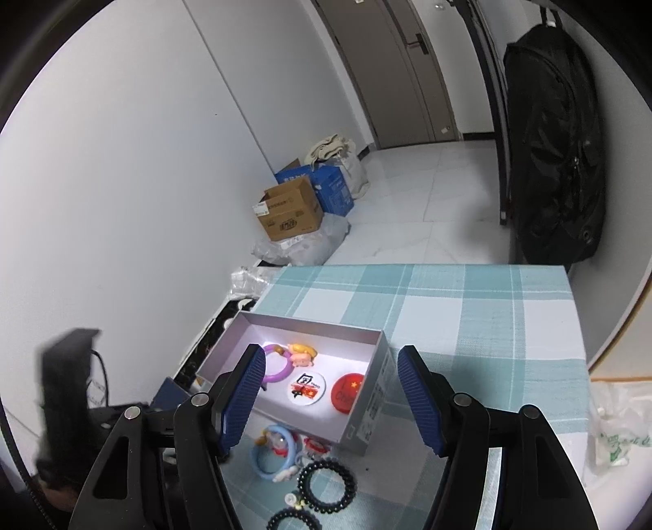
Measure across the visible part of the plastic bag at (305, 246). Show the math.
Physical size: about 43.5 cm
Endpoints: (267, 262), (349, 228)
Apparent size = sqrt((349 - 267)^2 + (262 - 228)^2) = 89 px
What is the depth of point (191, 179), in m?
0.88
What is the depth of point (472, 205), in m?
1.08
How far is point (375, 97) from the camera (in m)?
1.87
